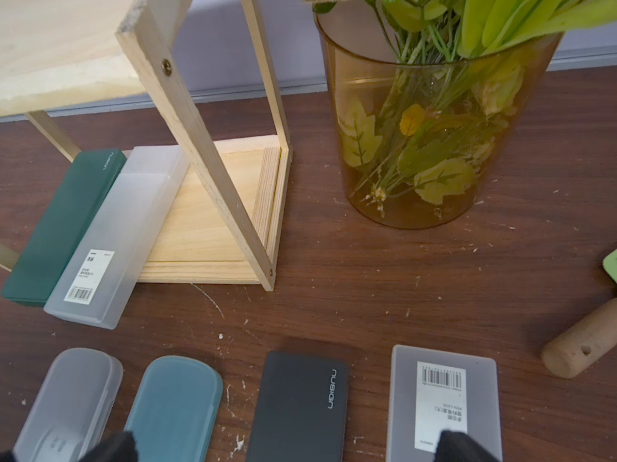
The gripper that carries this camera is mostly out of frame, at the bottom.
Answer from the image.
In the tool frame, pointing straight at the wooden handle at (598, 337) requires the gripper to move down.
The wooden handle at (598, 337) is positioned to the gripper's right.
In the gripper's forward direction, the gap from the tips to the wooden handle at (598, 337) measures 119 mm.
